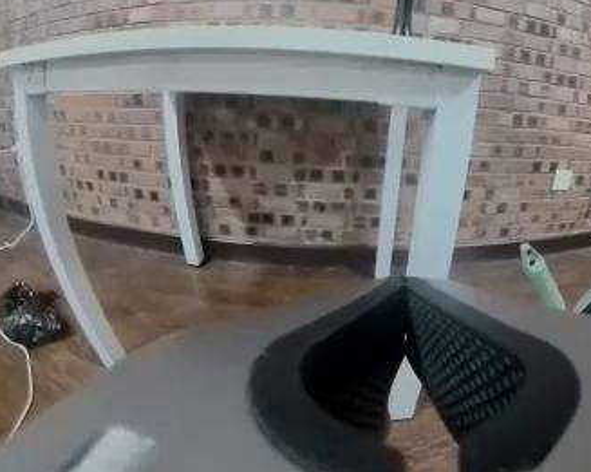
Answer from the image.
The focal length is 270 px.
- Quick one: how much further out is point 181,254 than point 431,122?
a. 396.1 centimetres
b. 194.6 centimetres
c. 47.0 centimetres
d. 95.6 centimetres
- d
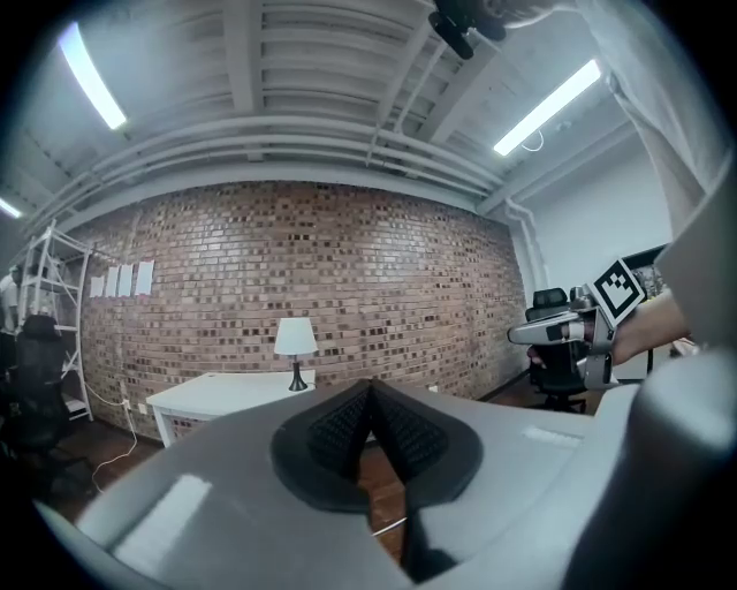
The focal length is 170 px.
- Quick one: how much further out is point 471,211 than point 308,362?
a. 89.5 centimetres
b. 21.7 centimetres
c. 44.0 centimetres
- a
